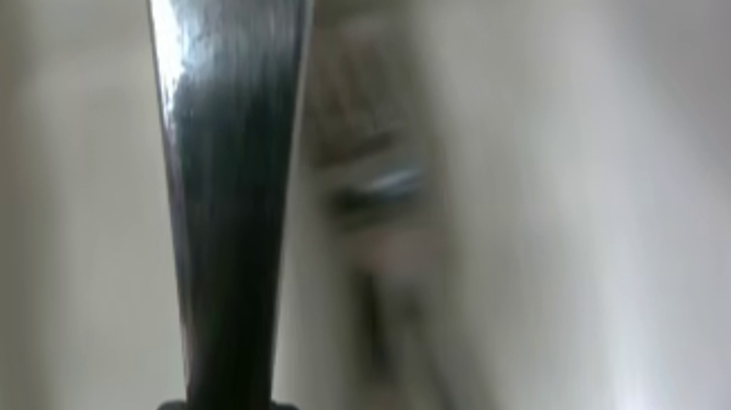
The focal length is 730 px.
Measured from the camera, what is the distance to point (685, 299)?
212 millimetres

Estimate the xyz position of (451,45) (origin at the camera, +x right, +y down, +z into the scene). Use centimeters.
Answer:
(2.2, -4.3, 20.4)

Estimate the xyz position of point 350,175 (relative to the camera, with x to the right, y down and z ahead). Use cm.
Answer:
(-0.5, -0.8, 20.4)

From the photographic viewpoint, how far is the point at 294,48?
0.067m

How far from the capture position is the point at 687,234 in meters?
0.210

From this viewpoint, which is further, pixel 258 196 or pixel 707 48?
pixel 707 48

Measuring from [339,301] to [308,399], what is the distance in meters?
0.029

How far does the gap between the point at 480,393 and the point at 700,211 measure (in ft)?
0.244

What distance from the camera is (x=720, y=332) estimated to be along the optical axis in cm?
21.2

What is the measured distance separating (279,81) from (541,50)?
0.156m

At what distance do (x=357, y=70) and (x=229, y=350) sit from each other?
14.0cm

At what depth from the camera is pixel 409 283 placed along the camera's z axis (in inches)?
8.20

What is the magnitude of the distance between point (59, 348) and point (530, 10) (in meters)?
0.164

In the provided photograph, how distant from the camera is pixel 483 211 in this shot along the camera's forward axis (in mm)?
209

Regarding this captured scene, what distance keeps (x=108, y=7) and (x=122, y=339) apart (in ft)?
0.315

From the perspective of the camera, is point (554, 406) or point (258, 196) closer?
point (258, 196)

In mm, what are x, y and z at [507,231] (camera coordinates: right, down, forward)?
(37, 7, 211)

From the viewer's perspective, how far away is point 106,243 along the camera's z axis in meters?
0.203

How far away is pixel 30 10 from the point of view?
0.633 ft

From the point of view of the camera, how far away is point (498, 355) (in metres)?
0.212
